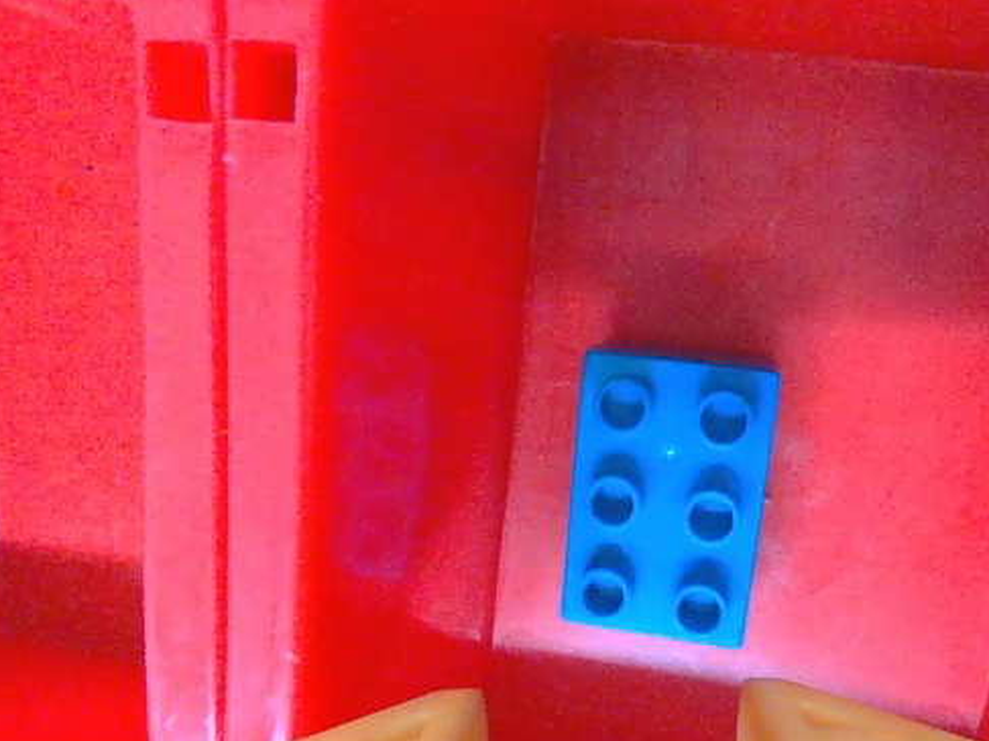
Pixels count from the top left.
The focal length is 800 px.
1. I need the width of the small blue plastic brick. (in cm) Number only.
3.1
2. Report the depth value at the small blue plastic brick. (in cm) Number only.
12.9
3. how big is the small blue plastic brick lengthwise
(in cm) Number only.
4.6
